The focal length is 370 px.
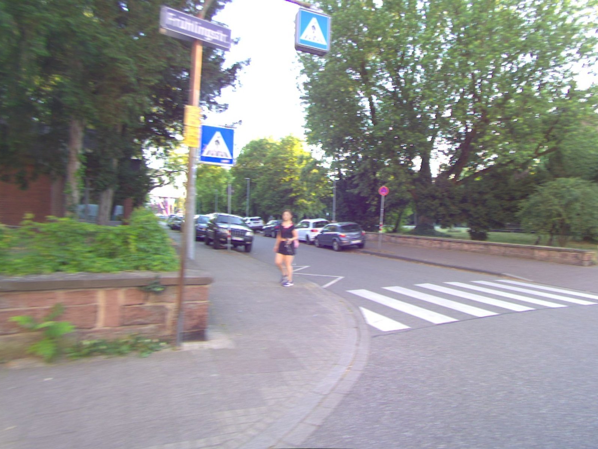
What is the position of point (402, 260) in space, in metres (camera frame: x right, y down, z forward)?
(4.22, 1.42, 14.77)

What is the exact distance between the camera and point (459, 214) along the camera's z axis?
19339mm

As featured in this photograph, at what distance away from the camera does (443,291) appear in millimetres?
8110

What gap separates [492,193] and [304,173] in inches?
978

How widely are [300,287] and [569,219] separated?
1157 cm

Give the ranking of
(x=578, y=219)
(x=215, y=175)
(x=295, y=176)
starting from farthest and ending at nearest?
(x=295, y=176) → (x=215, y=175) → (x=578, y=219)

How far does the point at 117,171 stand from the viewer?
1449cm

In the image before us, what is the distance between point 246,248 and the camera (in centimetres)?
1788

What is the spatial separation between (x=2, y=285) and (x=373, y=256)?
14287 millimetres

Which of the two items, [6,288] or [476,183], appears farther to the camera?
[476,183]

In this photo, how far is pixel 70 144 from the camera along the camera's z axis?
10233 mm

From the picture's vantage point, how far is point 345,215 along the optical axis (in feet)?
99.7

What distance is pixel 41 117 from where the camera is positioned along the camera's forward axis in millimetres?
11568

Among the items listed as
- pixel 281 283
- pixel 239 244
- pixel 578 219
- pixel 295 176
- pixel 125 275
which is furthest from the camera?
pixel 295 176

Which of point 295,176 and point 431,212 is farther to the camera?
point 295,176

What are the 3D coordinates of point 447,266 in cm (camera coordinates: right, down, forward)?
(539, 147, 1313)

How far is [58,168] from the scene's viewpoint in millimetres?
10745

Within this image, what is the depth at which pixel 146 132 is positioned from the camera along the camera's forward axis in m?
15.4

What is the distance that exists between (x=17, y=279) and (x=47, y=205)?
44.2 feet

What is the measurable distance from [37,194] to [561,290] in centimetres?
1781

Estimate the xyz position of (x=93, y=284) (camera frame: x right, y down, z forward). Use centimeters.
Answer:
(-203, 57, 374)

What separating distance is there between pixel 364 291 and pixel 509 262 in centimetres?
770

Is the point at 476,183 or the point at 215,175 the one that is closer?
the point at 476,183
